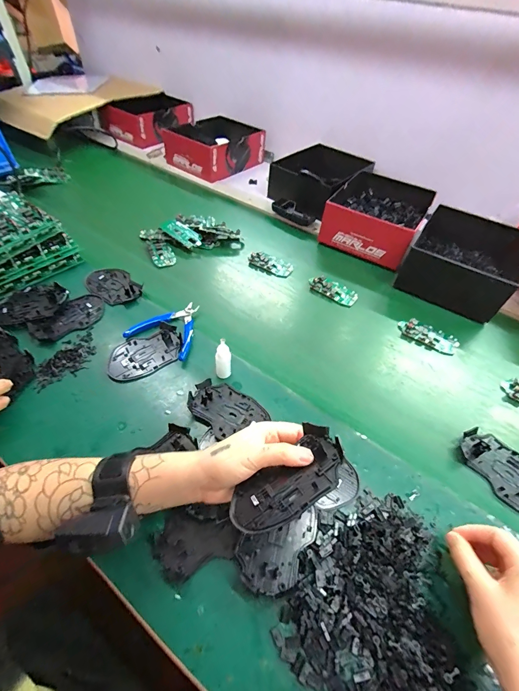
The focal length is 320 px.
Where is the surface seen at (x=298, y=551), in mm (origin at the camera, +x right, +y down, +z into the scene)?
(41, 217, 334)

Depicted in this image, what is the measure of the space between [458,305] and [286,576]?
533mm

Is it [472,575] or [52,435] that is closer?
[472,575]

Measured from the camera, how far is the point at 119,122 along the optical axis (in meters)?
1.038

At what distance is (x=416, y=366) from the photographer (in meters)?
0.520

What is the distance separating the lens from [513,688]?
0.228 m

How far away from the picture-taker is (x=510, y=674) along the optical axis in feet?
0.763

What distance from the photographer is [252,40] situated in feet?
3.324

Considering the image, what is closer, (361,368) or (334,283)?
(361,368)

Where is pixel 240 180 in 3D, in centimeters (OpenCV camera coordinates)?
(-5.5, -46.8, 90.2)

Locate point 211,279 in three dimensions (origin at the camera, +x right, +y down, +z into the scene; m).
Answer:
(-0.095, -0.130, 0.626)

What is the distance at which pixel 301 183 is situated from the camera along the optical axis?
81.5cm

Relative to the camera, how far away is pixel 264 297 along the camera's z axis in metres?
0.600

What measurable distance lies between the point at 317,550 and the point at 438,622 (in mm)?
124

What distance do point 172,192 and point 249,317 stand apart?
1.893 ft

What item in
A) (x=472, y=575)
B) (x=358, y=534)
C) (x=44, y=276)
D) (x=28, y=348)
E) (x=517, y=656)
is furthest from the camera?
(x=44, y=276)

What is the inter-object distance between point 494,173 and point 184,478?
1125 mm

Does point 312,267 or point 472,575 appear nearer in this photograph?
point 472,575

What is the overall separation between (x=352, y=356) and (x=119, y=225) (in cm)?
72.6

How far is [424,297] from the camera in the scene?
2.006ft

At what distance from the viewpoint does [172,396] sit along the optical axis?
450 mm

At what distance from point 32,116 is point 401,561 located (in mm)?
1285

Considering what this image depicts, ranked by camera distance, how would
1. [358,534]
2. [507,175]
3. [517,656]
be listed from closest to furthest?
[517,656] → [358,534] → [507,175]
